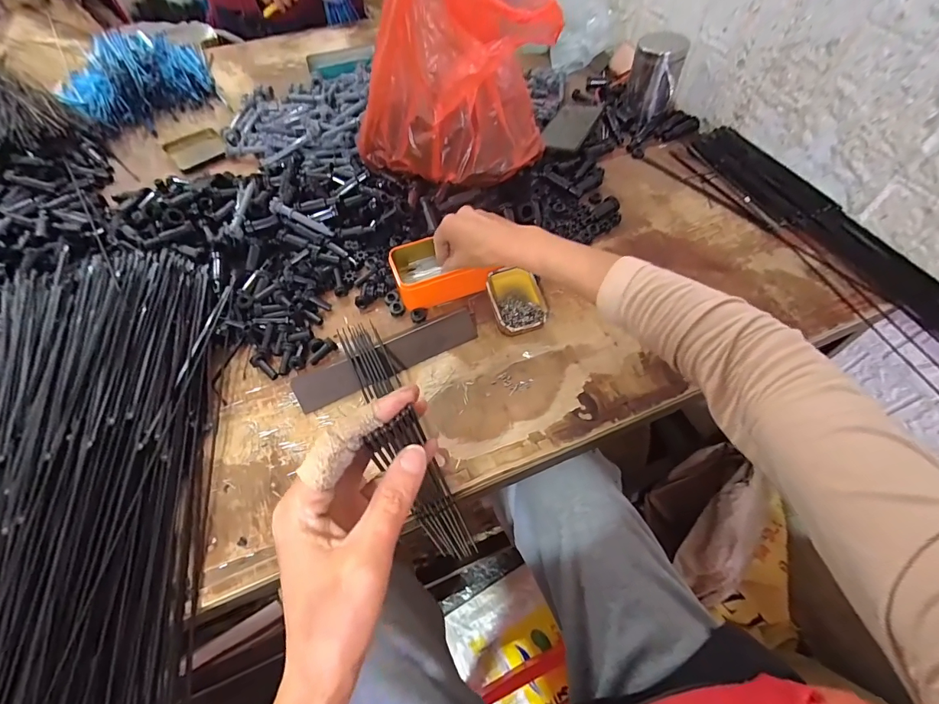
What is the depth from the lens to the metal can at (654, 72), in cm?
70.9
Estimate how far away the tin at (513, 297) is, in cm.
53.9
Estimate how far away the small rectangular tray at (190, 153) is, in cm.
75.6
